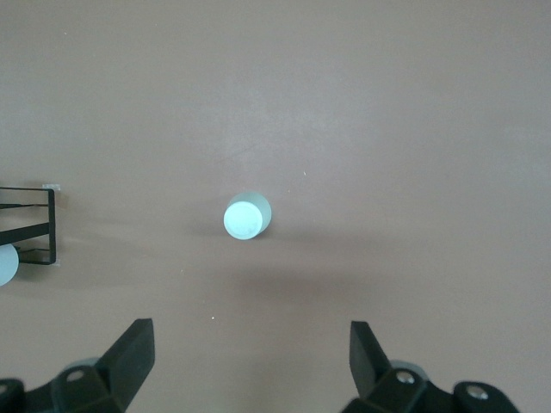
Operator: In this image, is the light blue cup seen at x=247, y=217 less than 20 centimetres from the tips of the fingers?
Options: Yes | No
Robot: No
